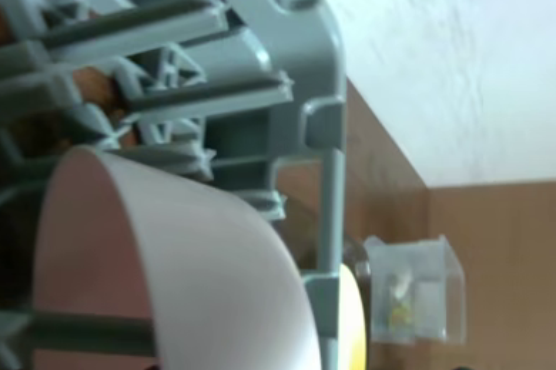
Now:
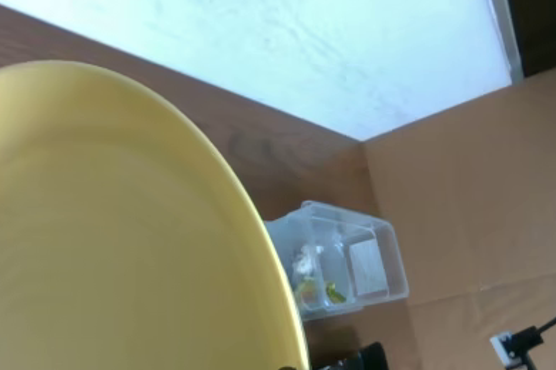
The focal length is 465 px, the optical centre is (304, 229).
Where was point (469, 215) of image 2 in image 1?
[513, 284]
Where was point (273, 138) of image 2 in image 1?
[388, 166]
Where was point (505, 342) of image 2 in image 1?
out of view
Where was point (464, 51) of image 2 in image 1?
out of view
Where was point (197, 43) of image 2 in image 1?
[390, 68]
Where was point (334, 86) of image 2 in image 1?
[454, 135]
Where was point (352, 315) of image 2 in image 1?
[408, 348]
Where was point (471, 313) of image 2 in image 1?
out of view
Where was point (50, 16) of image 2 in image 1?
hidden
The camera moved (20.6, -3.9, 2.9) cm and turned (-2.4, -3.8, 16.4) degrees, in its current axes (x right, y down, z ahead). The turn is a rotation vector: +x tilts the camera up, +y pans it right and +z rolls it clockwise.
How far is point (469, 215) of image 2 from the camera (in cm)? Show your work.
Same point in image 1: (513, 284)
Lens distortion: small
Corrected for the turn = (513, 284) rotated by (2.4, 3.8, -16.4) degrees = (555, 199)
Shift in x = 555 - 469 = 86 px
Pixels from centre = 555 - 304 = 251 px
Depth = (focal length * move right - pixels from centre * move ahead) / shift = (465 * 20.6 - 251 * 2.9) / 86 = (9579 - 727.9) / 86 = 8851.1 / 86 = 102.9 cm
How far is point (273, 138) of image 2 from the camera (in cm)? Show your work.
Same point in image 1: (388, 166)
Lens distortion: small
Corrected for the turn = (388, 166) rotated by (2.4, 3.8, -16.4) degrees = (396, 119)
Shift in x = 396 - 273 = 123 px
Pixels from centre = 396 - 304 = 92 px
Depth = (focal length * move right - pixels from centre * move ahead) / shift = (465 * 20.6 - 92 * 2.9) / 123 = (9579 - 266.8) / 123 = 9312.2 / 123 = 75.7 cm
